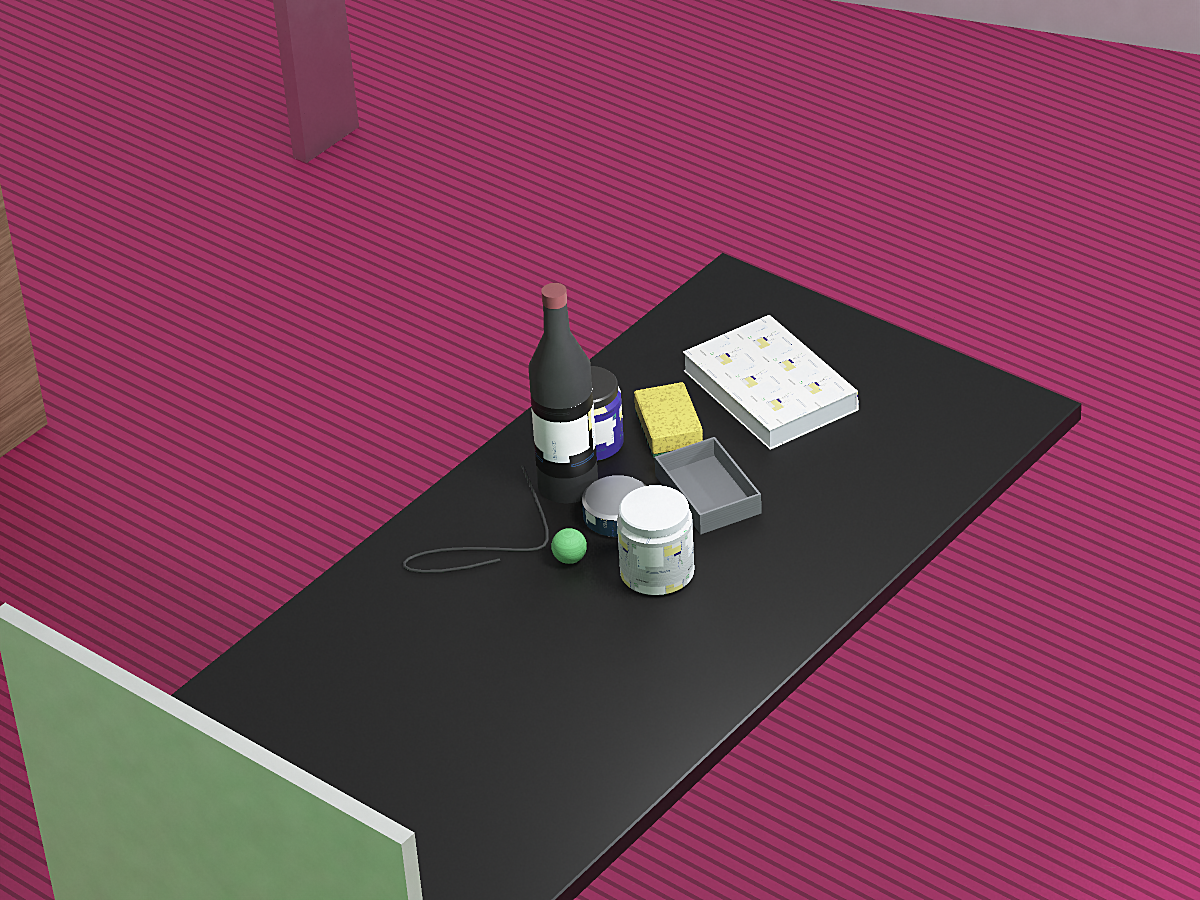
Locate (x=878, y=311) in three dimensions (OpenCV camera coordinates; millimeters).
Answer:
(493, -245, 6012)

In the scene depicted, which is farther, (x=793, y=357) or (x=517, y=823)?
(x=793, y=357)

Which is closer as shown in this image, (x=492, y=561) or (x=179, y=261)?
(x=492, y=561)

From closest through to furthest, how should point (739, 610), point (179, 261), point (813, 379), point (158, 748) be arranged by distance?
point (158, 748), point (739, 610), point (813, 379), point (179, 261)

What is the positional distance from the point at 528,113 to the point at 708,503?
2.487m

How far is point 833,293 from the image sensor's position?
19.883 feet

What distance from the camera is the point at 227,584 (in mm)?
5531

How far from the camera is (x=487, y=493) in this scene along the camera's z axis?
166.71 inches

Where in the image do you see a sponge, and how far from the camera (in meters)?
(667, 418), 4.277 meters

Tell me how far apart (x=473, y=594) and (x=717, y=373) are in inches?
19.00

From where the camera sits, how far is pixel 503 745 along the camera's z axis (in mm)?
3884

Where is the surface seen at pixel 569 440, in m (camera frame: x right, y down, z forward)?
(-0.037, -0.012, 4.149)

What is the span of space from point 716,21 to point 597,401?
8.863 feet

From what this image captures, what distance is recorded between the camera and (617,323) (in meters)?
6.024

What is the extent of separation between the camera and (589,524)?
4.161 meters

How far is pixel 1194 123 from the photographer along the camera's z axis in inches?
252.67

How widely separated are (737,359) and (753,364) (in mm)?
23

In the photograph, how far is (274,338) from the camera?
6.041 meters

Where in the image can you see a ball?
[569,546]
